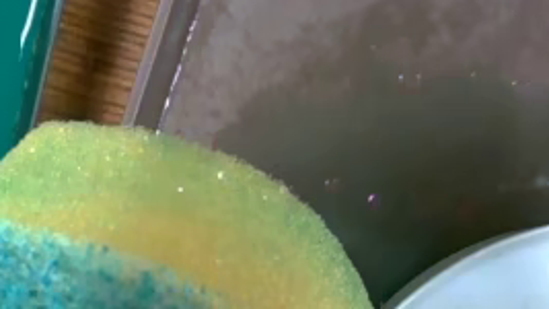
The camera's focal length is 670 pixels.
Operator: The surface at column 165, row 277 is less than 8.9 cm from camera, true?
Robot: yes
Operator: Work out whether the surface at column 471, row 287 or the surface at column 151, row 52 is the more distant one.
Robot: the surface at column 471, row 287
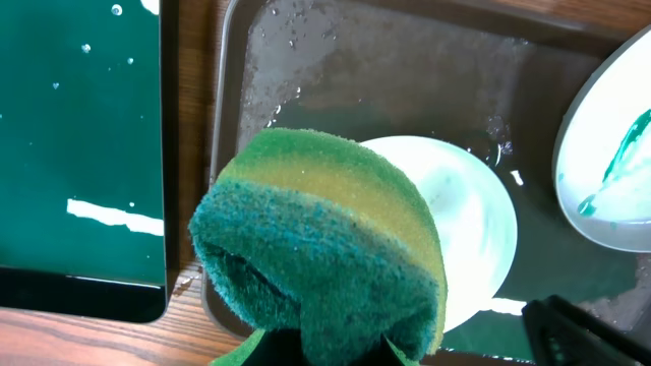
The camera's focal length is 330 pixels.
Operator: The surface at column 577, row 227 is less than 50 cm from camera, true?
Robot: yes
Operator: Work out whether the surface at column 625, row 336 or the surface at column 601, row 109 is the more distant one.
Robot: the surface at column 601, row 109
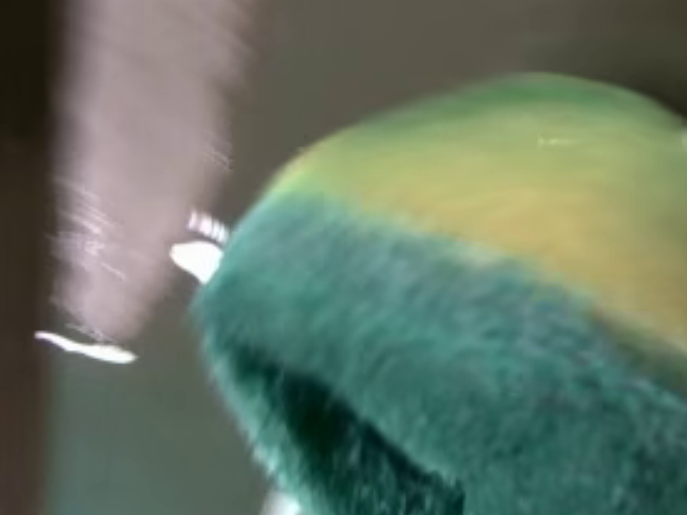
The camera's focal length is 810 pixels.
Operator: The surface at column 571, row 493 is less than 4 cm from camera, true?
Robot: no
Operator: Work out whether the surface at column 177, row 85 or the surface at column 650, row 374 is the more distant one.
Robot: the surface at column 177, row 85
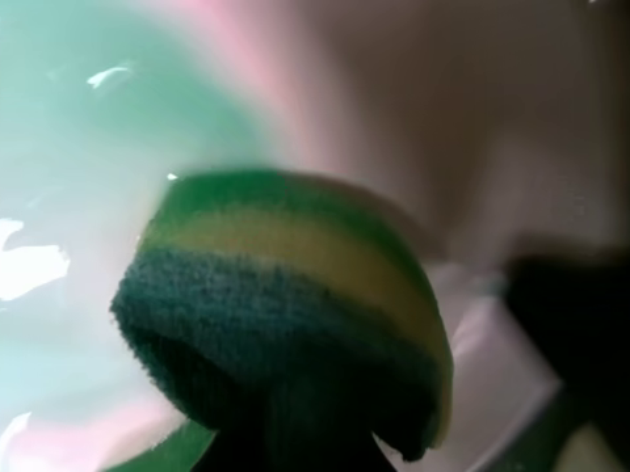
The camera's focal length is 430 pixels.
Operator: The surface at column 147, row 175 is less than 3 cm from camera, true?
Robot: no
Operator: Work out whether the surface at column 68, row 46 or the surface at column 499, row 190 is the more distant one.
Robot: the surface at column 499, row 190
